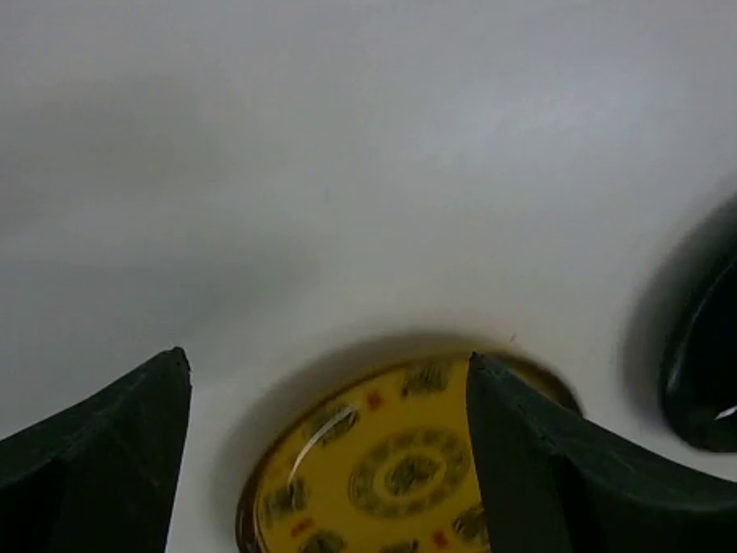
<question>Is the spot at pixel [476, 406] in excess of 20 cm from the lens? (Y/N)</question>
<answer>N</answer>
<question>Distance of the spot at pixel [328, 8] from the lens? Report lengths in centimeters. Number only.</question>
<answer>16.8</answer>
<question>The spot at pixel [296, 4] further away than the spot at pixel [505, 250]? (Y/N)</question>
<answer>N</answer>
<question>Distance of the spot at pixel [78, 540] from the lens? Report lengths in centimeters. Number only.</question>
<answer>8.6</answer>
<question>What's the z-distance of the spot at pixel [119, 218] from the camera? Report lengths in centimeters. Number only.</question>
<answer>18.2</answer>
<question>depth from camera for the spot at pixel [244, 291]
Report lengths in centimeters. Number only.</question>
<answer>20.7</answer>
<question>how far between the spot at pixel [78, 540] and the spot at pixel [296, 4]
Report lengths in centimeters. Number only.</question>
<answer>13.5</answer>
